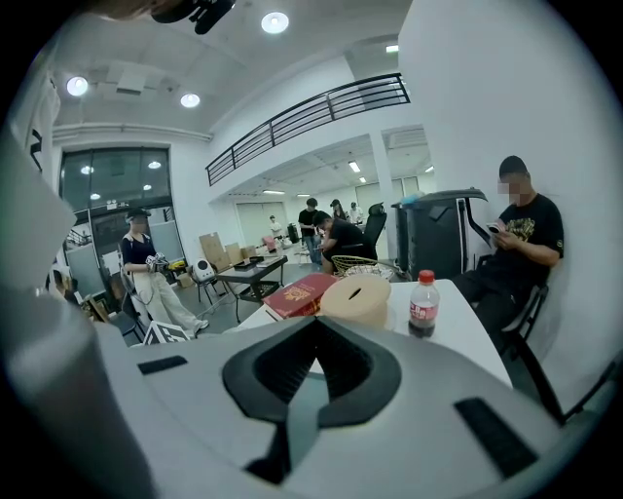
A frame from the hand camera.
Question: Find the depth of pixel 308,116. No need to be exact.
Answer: 2.6 m

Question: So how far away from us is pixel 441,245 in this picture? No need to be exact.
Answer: 0.9 m

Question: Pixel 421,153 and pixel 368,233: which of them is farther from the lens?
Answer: pixel 421,153

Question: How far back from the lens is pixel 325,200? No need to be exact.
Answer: 6.4 m

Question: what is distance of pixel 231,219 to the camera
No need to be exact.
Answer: 5.3 m

